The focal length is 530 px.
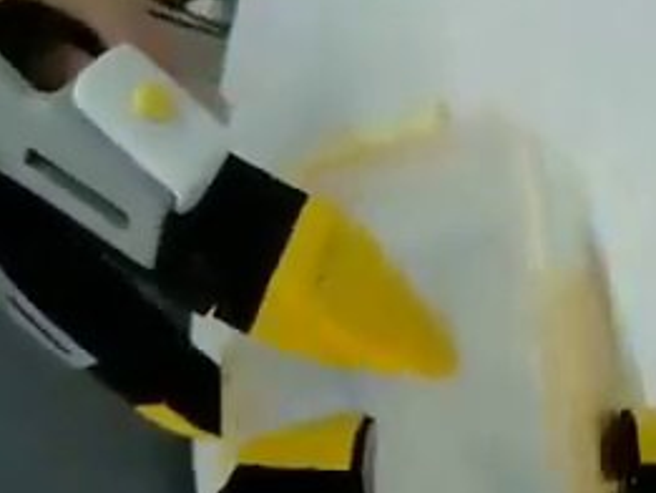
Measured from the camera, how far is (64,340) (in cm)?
14.8

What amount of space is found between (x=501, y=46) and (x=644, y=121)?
8.7 centimetres

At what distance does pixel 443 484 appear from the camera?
0.191 m

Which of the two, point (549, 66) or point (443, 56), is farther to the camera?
point (443, 56)

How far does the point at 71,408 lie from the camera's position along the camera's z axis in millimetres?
286

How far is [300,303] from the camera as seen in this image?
0.095 meters

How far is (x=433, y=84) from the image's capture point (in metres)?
0.255

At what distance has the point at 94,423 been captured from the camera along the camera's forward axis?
0.960 feet

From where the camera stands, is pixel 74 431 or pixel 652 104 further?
pixel 74 431

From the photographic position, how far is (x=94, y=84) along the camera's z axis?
0.290 feet

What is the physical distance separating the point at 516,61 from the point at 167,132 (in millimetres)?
191

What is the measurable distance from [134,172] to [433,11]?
0.777ft

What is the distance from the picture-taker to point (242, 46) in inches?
15.66

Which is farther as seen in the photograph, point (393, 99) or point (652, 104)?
point (393, 99)

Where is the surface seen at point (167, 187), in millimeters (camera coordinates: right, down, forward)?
(-29, -9, 92)

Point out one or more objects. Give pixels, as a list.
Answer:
- container (481, 275)

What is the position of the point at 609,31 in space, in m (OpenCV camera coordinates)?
(0.123, -0.096, 0.199)

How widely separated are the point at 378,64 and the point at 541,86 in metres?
0.105
